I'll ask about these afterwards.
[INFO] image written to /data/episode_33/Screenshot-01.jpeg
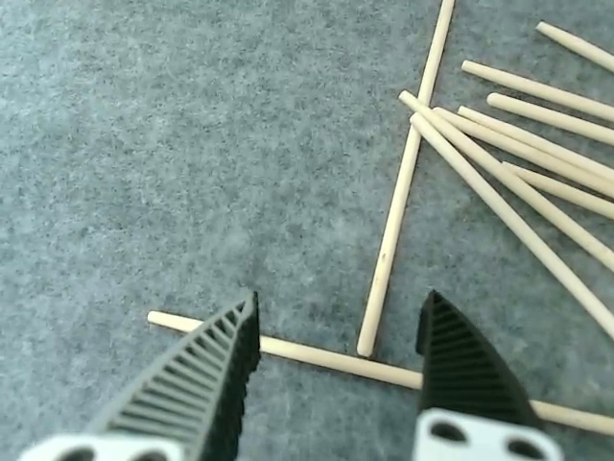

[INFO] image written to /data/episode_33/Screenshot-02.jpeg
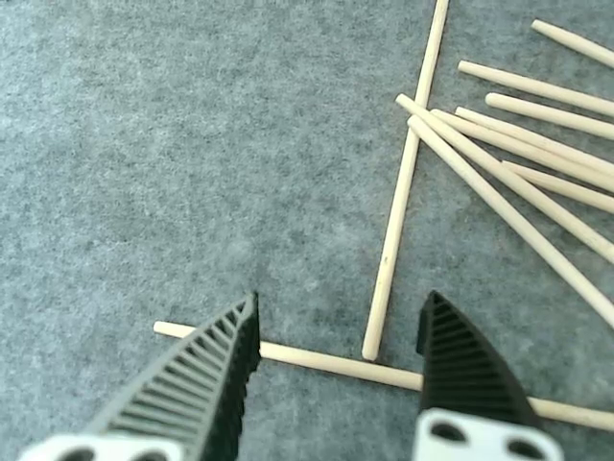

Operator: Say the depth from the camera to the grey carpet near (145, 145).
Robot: 0.204 m
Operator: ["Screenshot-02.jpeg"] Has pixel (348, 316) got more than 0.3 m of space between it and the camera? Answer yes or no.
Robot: no
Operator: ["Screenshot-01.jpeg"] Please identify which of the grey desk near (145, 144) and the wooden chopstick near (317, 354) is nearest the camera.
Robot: the wooden chopstick
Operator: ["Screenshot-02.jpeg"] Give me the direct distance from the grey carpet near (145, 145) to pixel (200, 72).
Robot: 0.046 m
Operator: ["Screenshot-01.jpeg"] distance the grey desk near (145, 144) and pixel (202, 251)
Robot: 0.059 m
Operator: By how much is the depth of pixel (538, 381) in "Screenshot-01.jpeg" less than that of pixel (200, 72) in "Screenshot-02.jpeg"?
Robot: 0.054 m
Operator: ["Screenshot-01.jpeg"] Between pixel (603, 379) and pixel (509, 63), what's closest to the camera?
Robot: pixel (603, 379)
